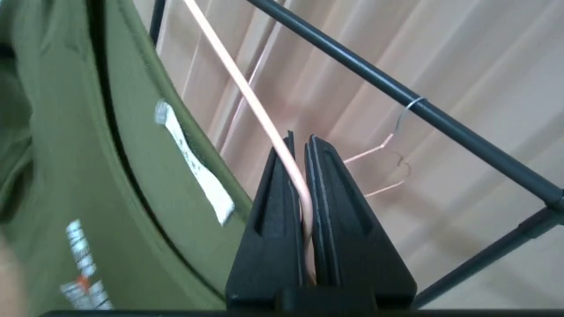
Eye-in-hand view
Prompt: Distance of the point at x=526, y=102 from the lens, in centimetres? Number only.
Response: 48

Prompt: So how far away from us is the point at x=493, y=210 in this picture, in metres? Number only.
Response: 0.57

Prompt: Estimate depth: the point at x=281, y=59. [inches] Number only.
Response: 26

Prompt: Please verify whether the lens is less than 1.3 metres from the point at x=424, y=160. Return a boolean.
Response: true

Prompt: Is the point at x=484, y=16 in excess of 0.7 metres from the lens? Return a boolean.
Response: false

